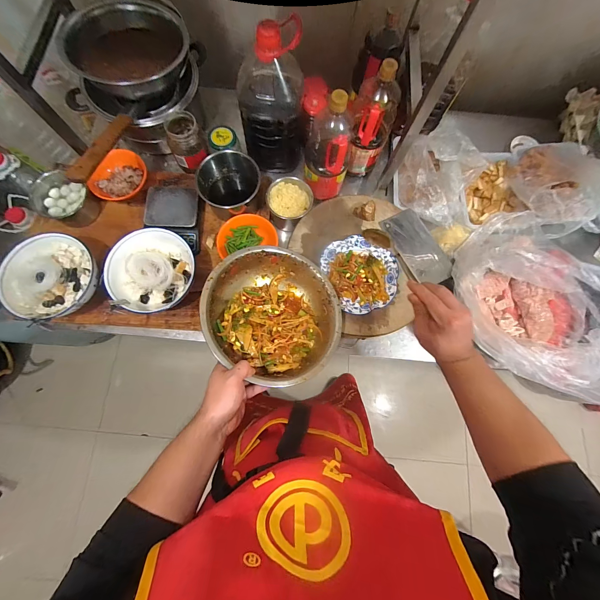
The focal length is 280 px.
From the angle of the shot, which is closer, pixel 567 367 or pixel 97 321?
pixel 567 367

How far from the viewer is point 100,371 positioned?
1457 millimetres

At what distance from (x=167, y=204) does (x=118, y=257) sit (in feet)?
0.580

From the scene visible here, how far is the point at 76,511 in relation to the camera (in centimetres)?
152.2

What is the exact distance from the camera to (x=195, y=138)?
702mm

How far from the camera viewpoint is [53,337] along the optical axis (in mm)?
1256

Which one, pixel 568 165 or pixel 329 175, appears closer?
pixel 329 175

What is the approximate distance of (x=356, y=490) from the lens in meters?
0.294

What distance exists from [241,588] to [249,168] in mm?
715

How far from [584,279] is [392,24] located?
2.308 feet

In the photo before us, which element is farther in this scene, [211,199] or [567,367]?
[211,199]

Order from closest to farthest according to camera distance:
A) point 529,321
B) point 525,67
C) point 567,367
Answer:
1. point 567,367
2. point 529,321
3. point 525,67

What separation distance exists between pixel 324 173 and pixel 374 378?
1.131 metres

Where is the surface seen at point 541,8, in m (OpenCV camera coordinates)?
(0.729, -0.886, 0.842)

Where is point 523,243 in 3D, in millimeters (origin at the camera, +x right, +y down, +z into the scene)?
(509, -133, 653)

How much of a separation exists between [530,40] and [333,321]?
1.156 metres

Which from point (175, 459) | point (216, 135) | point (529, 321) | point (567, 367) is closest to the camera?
point (175, 459)

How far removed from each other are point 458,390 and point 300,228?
489mm

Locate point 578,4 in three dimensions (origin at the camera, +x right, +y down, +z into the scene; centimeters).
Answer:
(78.7, -84.3, 79.2)

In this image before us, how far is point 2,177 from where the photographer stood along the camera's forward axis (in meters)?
1.087

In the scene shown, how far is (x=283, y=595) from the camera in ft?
0.664

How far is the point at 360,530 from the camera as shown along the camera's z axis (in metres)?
0.258

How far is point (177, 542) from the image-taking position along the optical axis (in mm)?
253
